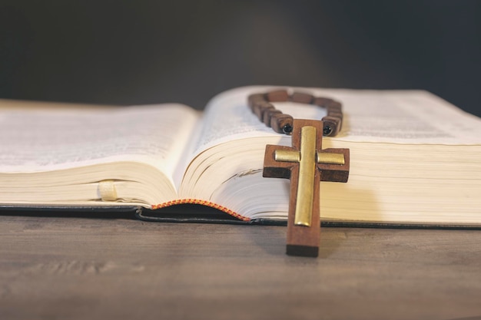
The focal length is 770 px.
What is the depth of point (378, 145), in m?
0.315
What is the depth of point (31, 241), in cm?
29.9
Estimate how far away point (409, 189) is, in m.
0.312
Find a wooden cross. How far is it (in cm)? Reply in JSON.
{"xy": [306, 182], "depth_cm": 29.3}
